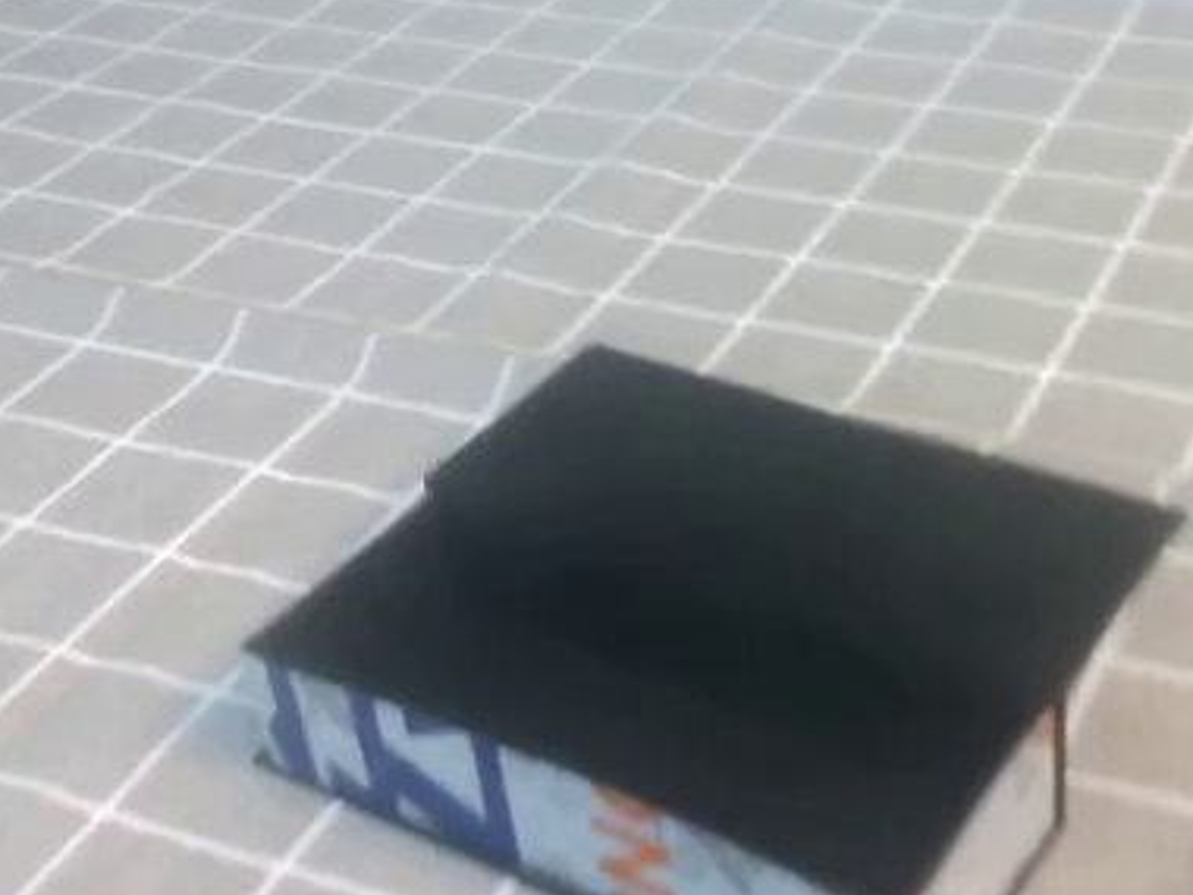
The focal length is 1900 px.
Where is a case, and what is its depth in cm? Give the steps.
Location: (720, 613)
Endpoints: (397, 517), (1065, 792)
Apparent span = sqrt((1065 - 397)^2 + (792 - 517)^2) = 722 px
Actual span: about 17.0 cm
Distance from the camera = focal length * actual span / apparent span = 1900 * 17.0 / 722 = 44.7 cm
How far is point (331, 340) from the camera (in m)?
0.61
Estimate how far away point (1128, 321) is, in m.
0.58
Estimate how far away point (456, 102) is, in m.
0.76
